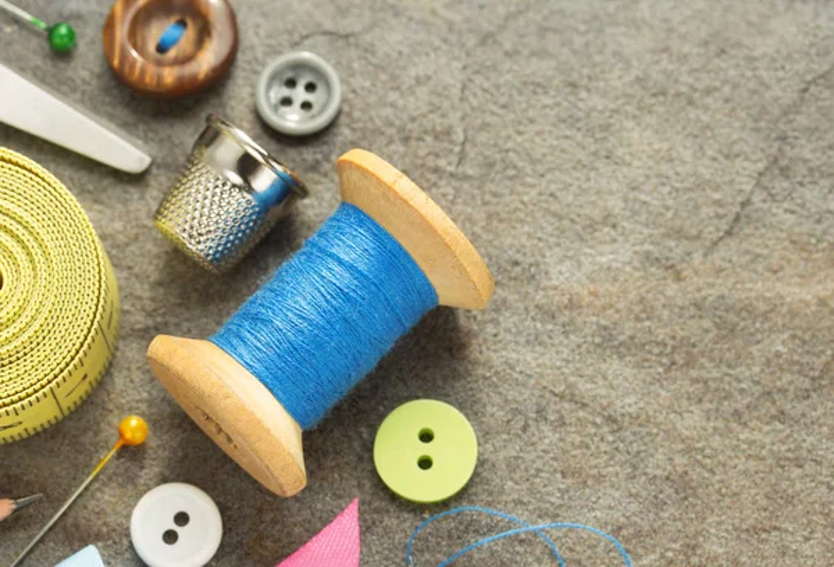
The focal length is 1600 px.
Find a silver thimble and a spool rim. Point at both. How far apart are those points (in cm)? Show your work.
Silver thimble: at (225, 198), depth ≈ 26.6 cm
Spool rim: at (417, 228), depth ≈ 25.1 cm
Gap across the image ≈ 3.2 cm
Depth gap = 26.6 − 25.1 = 1.5 cm
Straight-line distance = √(gap across the image² + depth gap²) = √(3.2² + 1.5²) = 3.5 cm
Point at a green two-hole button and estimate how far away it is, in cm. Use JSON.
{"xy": [426, 450], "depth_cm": 26.9}
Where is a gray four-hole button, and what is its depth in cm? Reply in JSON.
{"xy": [299, 93], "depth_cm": 28.6}
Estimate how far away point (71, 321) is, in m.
0.253
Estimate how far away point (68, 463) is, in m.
0.270
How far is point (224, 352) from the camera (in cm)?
25.4
